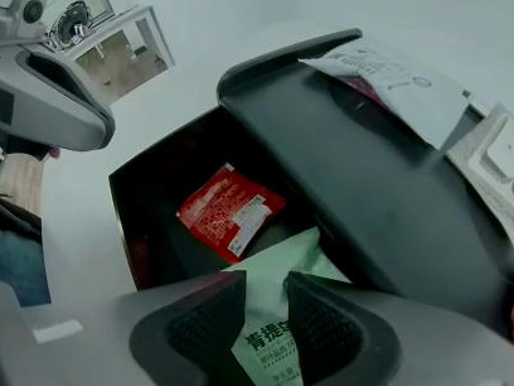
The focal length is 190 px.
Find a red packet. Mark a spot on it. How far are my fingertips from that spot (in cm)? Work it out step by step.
Where the fingertips would meet: pixel (261, 270), depth: about 10.7 cm
Red packet: pixel (229, 211), depth: about 13.1 cm
Ahead = object depth - fingertip depth = 13.1 - 10.7 = 2.4 cm
Right of the fingertips: about -2.3 cm
Down from the fingertips: about -3.1 cm
Total distance = sqrt(ahead^2 + right^2 + down^2) = sqrt(2.4^2 + (-2.3)^2 + (-3.1)^2) = 4.5 cm
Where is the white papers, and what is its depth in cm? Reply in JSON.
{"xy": [389, 73], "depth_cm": 9.7}
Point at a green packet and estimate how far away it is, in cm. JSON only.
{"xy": [274, 347], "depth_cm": 9.4}
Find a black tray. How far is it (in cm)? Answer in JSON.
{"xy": [377, 189], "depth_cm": 7.5}
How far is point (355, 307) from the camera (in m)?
0.06
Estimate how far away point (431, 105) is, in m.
0.09
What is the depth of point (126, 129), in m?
0.22
